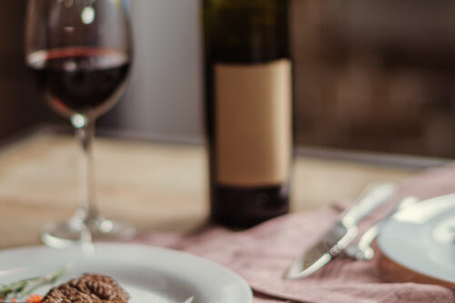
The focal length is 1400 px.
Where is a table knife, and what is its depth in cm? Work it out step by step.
Pixel: (339, 231)
Edges: (286, 278), (392, 183)
Span in the image = √((392 − 286)² + (278 − 183)²) = 142 px
True span ≈ 11.1 cm
Distance = focal length × true span ÷ span in the image = 1400 × 11.1 ÷ 142 = 109.4 cm
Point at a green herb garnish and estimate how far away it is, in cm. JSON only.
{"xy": [6, 294], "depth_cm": 97.1}
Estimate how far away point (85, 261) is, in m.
1.023
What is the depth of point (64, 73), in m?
1.110
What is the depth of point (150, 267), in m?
1.005
